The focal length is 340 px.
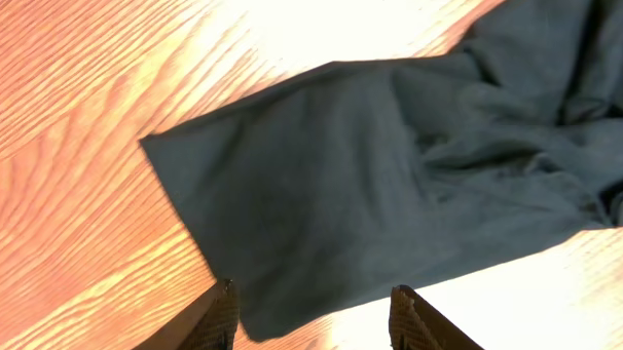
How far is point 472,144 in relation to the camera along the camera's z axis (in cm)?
27.1

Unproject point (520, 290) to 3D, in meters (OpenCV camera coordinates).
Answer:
(0.197, 0.110, 0.308)

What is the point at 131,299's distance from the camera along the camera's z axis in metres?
0.301

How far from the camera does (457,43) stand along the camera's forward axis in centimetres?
25.5

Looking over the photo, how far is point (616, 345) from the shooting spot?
0.323m

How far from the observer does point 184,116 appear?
265 millimetres

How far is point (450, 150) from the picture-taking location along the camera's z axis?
27.3cm

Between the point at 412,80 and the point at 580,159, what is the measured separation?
0.160 meters

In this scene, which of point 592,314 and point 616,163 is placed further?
point 592,314

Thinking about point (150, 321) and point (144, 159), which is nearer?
point (144, 159)

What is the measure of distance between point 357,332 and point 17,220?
1.028 feet

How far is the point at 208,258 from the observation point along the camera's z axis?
29.1 cm

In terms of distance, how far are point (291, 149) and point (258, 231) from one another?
0.249 ft

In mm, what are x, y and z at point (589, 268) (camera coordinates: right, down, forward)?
(259, 87, 303)

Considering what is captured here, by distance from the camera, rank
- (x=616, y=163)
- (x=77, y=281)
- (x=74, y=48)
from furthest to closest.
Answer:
(x=77, y=281), (x=616, y=163), (x=74, y=48)

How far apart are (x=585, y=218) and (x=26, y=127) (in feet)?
1.536

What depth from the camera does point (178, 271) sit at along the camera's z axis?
296 mm

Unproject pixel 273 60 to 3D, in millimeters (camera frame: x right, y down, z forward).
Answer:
(-29, -88, 256)

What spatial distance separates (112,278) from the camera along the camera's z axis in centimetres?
29.6

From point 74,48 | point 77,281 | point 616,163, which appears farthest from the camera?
point 77,281

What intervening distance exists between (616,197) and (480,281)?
0.133 m

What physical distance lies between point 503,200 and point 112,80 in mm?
333
